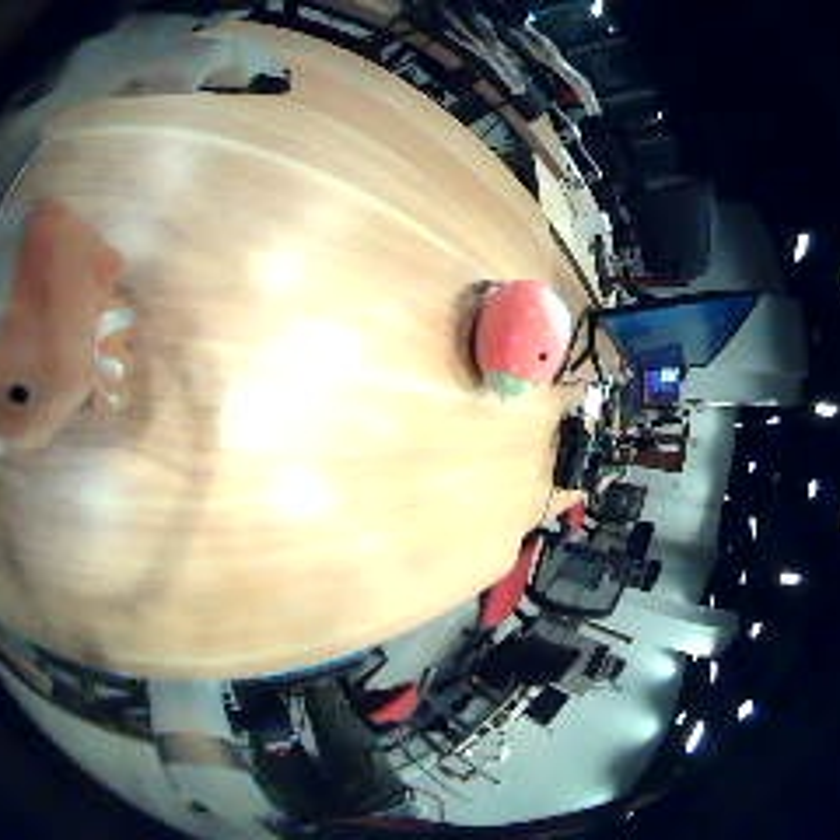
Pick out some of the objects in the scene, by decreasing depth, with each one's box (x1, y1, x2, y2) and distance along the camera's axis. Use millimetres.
1. red chair: [564, 504, 588, 532], 1556 mm
2. red chair: [476, 532, 546, 630], 935 mm
3. orange plush toy: [472, 280, 574, 399], 226 mm

